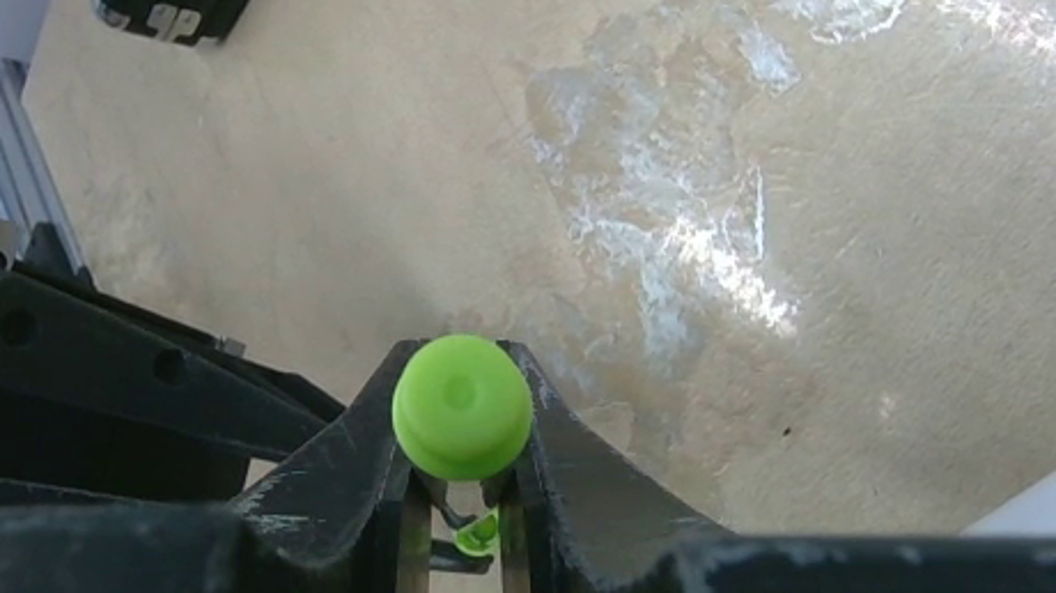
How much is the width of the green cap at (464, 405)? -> 1.3 centimetres wide.
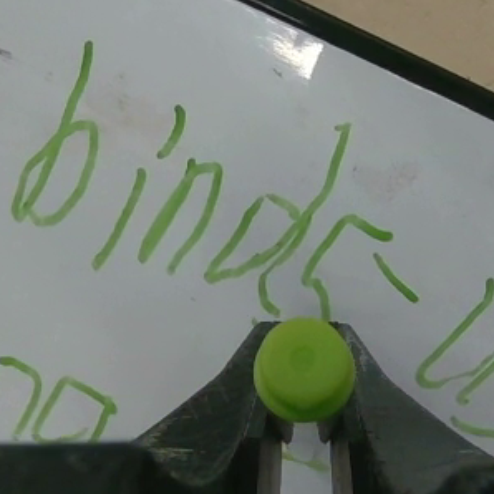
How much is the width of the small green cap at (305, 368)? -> 1.6 centimetres wide.
